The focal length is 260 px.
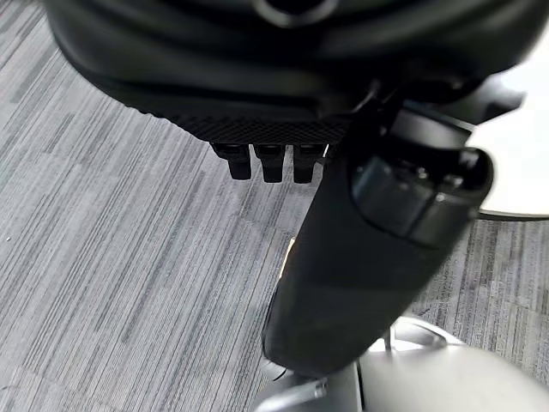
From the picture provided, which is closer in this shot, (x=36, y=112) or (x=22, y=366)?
(x=22, y=366)

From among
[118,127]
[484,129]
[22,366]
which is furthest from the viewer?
[118,127]

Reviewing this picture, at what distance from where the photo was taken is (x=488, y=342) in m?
0.57

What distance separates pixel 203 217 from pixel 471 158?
26.21 inches

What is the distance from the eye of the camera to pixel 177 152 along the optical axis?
2.377 ft

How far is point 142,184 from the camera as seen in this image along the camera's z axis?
70.0 cm

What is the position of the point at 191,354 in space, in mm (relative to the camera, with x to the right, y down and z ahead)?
(-211, 309, 584)

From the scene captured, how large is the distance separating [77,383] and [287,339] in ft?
2.36

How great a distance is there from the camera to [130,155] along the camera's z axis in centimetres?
72.5

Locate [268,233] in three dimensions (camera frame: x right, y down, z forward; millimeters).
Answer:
(-44, 44, 655)

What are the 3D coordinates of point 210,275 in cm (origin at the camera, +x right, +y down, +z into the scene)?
(-18.3, 14.4, 63.1)

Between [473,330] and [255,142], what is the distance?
0.71 meters

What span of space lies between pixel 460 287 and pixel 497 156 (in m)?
0.42

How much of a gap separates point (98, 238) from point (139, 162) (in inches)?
8.76

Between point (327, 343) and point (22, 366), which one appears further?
point (22, 366)

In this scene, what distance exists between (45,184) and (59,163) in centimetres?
6.6

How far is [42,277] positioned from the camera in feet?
2.09

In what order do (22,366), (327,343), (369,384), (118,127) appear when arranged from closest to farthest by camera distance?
(327,343), (369,384), (22,366), (118,127)

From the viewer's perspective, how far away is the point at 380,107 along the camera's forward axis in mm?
56

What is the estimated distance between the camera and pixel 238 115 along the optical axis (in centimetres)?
5.8

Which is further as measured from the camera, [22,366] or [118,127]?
[118,127]

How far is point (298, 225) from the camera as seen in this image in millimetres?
659

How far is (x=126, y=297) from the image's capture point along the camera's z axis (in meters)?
0.62
